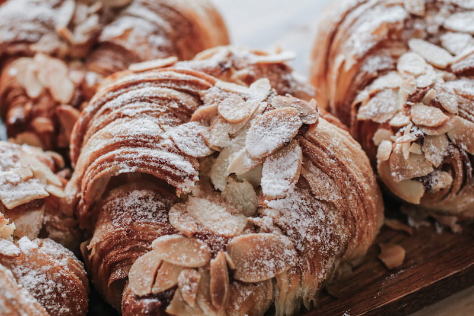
### If I'm looking through this camera, how far away is the almond flake at x=260, y=256? (in inches) Roughly is fine.
It's about 9 in away.

### Please tell me the depth of the almond croissant at x=215, y=190 as seen from the camera. (in inches) Roughly is fine.
Approximately 10 in.

### What's the almond croissant at x=215, y=190's width? (in inches) Roughly is fine.
About 4 in across.

### Would the almond flake at x=260, y=256 go between two walls 1.2 in apart?
Yes.

